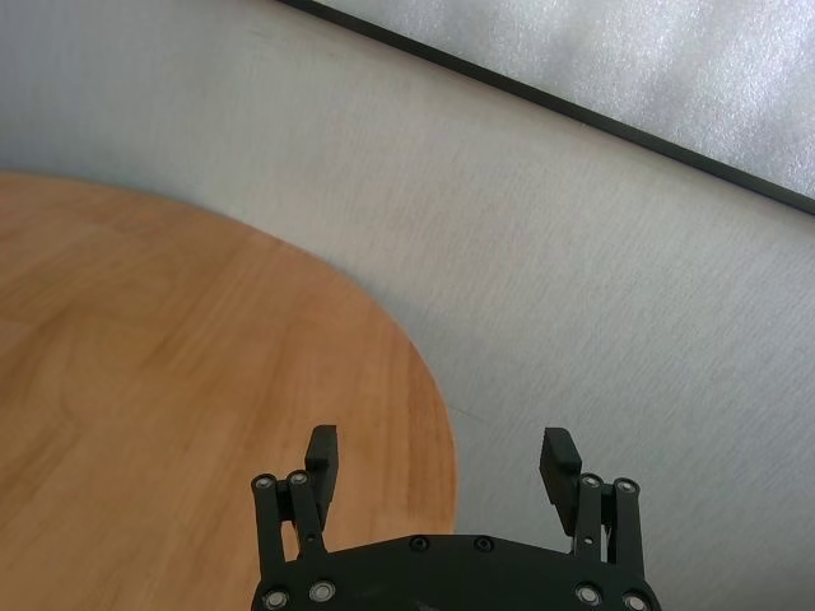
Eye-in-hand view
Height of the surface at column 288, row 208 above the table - 0.040 m
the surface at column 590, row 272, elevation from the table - 0.108 m
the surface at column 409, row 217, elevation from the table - 0.085 m
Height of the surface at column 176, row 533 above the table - 0.000 m
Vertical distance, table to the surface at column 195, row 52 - 0.163 m
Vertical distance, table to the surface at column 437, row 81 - 0.223 m
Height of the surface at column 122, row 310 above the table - 0.000 m
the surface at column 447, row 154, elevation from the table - 0.163 m
